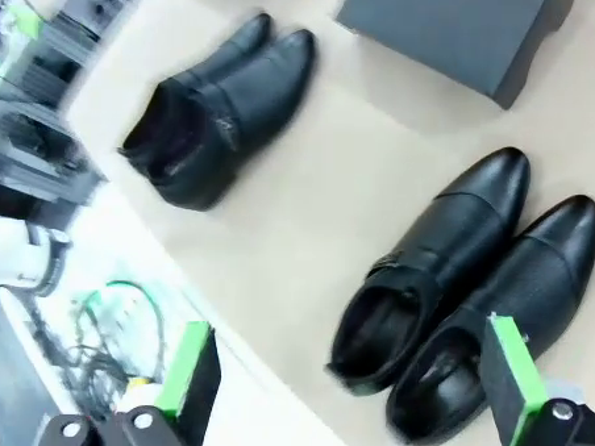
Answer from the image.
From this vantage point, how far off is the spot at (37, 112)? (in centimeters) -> Approximately 161.7 centimeters.
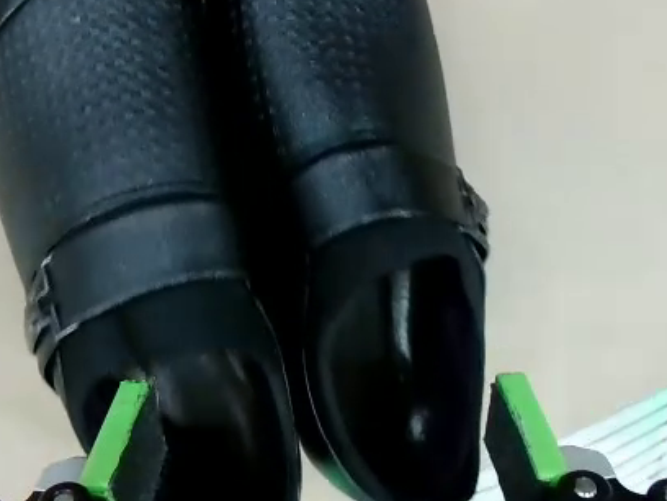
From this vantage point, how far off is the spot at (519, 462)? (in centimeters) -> Approximately 11.3 centimeters.
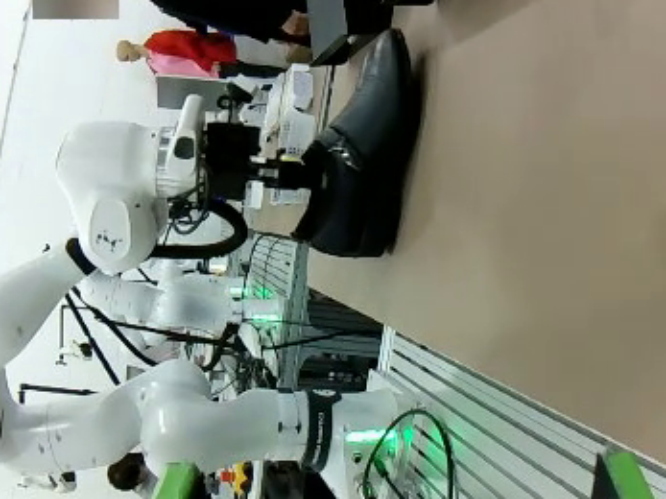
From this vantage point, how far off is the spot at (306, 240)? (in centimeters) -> Approximately 85.5 centimeters.
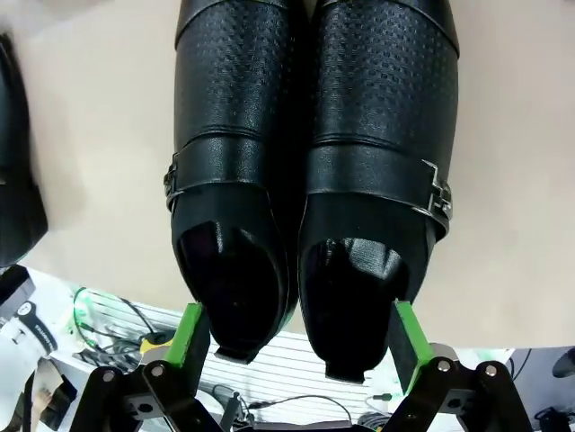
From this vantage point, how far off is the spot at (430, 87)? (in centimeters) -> Approximately 13.4 centimeters.
